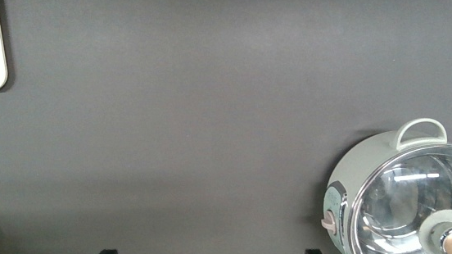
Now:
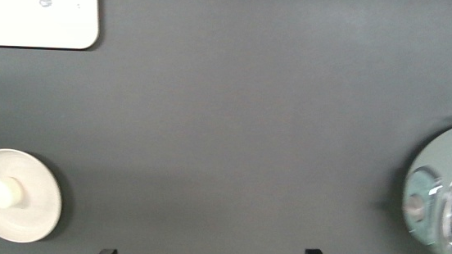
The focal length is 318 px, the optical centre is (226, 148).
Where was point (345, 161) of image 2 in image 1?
[269, 179]
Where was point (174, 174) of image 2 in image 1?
[104, 208]
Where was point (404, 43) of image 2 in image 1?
[309, 64]
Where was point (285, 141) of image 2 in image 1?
[208, 166]
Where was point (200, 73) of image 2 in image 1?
[117, 106]
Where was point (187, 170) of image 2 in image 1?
[116, 202]
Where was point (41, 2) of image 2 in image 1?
out of view
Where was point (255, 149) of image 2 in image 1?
[180, 176]
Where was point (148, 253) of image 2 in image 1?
out of view
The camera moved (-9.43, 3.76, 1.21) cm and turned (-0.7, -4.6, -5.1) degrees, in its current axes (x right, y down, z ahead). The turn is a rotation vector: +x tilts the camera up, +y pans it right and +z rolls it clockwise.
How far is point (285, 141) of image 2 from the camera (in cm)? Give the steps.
Match in image 1: (208, 166)
Lens distortion: small
Corrected for the turn = (208, 166) rotated by (0.7, 4.6, 5.1) degrees = (232, 162)
Disparity in x = 232 − 285 = -53 px
Pixels from centre = 232 − 226 = 6 px
Depth = (focal length × move right − pixels from centre × move ahead) / disparity = (318 × (-9.43) − 6 × 1.21) / (-53) = (-2998.74 − 7.26) / (-53) = -3006 / (-53) = 56.7 cm
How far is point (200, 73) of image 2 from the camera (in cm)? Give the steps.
Match in image 1: (117, 106)
Lens distortion: small
Corrected for the turn = (117, 106) rotated by (0.7, 4.6, 5.1) degrees = (149, 95)
Disparity in x = 149 − 200 = -51 px
Pixels from centre = 149 − 226 = -77 px
Depth = (focal length × move right − pixels from centre × move ahead) / disparity = (318 × (-9.43) − (-77) × 1.21) / (-51) = (-2998.74 − (-93.17)) / (-51) = -2905.57 / (-51) = 57.0 cm
